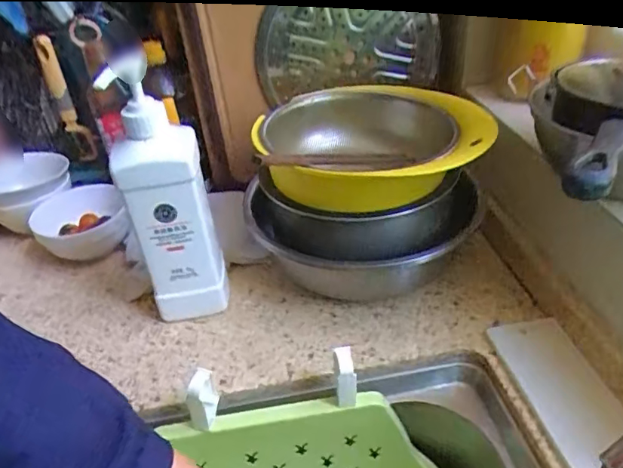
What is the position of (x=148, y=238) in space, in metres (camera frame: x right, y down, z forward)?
(-0.164, 0.005, 0.514)

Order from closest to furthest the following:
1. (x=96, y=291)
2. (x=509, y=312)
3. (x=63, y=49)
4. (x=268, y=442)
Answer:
(x=268, y=442), (x=509, y=312), (x=96, y=291), (x=63, y=49)

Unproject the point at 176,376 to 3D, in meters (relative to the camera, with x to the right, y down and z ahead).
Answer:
(-0.140, 0.147, 0.527)

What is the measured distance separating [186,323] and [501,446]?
354 millimetres

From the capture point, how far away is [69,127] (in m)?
0.775

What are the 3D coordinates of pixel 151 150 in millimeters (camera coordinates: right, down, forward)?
(-147, -77, 470)

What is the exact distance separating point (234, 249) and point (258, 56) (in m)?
0.259

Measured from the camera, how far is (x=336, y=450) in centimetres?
51.6

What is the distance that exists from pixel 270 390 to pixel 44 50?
0.565 metres

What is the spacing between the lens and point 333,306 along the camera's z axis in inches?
23.35

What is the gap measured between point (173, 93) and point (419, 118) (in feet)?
1.077

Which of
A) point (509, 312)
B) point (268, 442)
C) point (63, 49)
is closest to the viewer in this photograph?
point (268, 442)

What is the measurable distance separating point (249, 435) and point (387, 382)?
0.492 feet

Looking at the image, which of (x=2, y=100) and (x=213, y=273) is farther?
(x=2, y=100)

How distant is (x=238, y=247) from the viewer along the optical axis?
684 millimetres

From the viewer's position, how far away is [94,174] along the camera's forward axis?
79.1 centimetres

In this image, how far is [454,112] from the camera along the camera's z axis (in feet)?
1.859

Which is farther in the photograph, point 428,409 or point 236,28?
point 236,28

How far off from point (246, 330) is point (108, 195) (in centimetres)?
30.5

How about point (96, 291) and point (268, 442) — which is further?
point (96, 291)

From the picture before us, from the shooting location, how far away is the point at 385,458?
0.532m

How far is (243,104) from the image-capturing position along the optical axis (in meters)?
0.691

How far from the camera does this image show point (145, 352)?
0.559m
